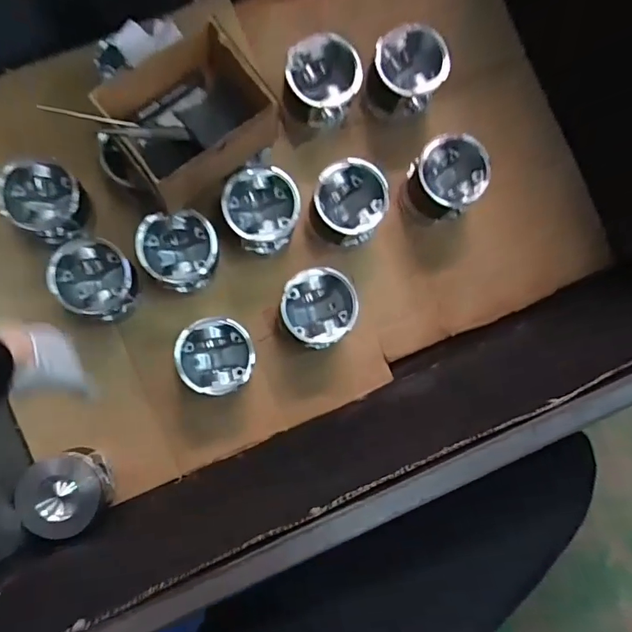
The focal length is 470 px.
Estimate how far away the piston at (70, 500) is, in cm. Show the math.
Endpoints: (14, 493), (114, 493)
True size ≈ 14.9 cm
Size in pixels = 114 − 14 = 100 px
Distance = focal length × true size ÷ size in pixels = 470 × 14.9 ÷ 100 = 70.0 cm
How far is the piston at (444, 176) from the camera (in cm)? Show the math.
Endpoints: (448, 134), (448, 217)
True size ≈ 13.2 cm
Size in pixels = 217 − 134 = 83 px
Distance = focal length × true size ÷ size in pixels = 470 × 13.2 ÷ 83 = 74.7 cm
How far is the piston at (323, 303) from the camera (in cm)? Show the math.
Endpoints: (318, 266), (318, 349)
True size ≈ 12.8 cm
Size in pixels = 349 − 266 = 83 px
Distance = focal length × true size ÷ size in pixels = 470 × 12.8 ÷ 83 = 72.5 cm
